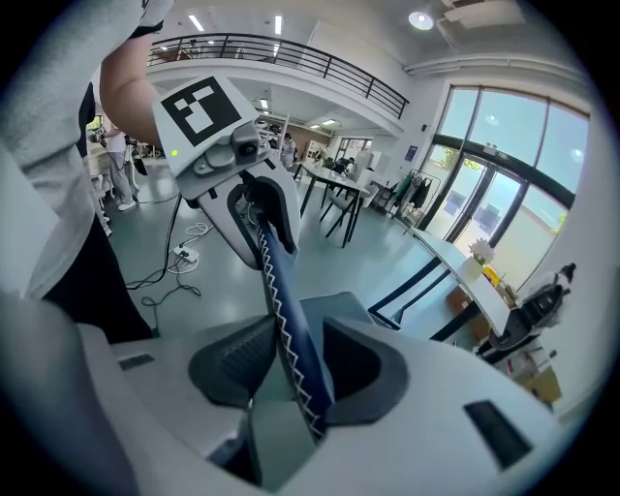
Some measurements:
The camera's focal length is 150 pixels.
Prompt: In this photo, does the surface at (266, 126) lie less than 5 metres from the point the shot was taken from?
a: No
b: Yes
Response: b

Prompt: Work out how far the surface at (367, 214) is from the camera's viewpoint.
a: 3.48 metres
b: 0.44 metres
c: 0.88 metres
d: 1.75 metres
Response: a

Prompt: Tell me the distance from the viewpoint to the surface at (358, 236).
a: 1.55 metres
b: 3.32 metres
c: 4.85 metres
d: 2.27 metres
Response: d

